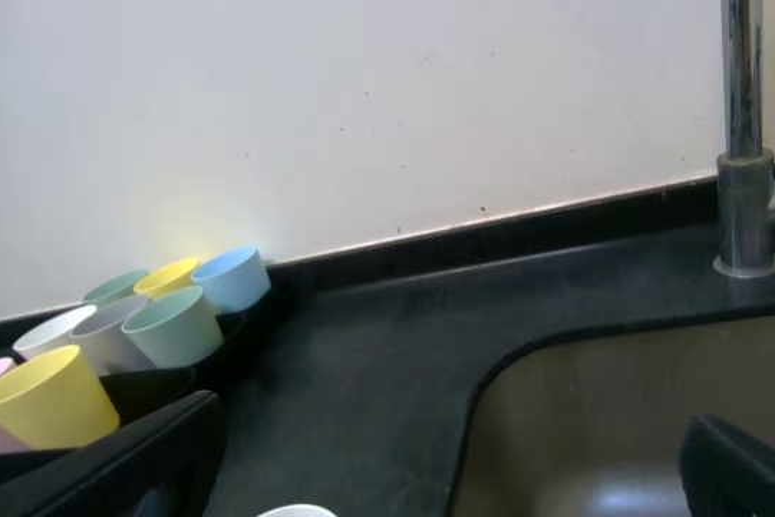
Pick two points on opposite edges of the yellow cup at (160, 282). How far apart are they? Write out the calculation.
Actual size ≈ 7.7 cm
Endpoints: (136, 292), (196, 268)
Size in the image = √((196 - 136)² + (292 - 268)²) = 65 px
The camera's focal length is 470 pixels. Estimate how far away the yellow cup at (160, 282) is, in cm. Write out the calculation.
Distance = focal length × actual size / size in the image = 470 × 7.7 / 65 = 55.7 cm
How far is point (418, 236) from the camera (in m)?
0.525
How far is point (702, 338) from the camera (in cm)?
34.5
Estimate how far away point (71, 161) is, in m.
0.572
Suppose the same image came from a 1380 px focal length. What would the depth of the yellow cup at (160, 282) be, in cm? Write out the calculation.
Distance = focal length × actual size / size in the image = 1380 × 7.7 / 65 = 163.5 cm
